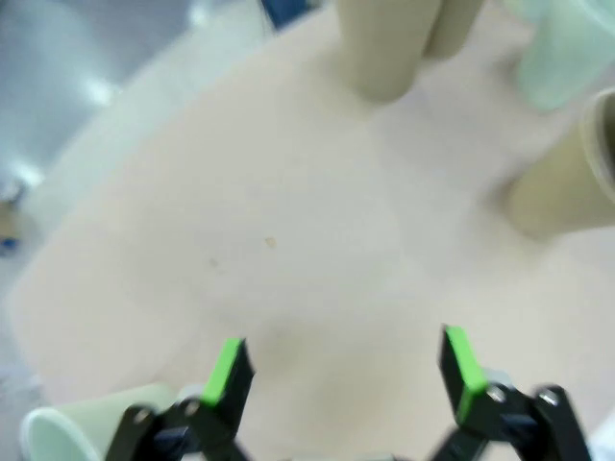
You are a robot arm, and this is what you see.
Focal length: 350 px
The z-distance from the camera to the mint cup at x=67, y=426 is 16.4 centimeters.
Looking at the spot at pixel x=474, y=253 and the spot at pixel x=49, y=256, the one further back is the spot at pixel x=49, y=256.
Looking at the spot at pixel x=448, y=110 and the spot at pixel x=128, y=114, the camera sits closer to the spot at pixel x=448, y=110.
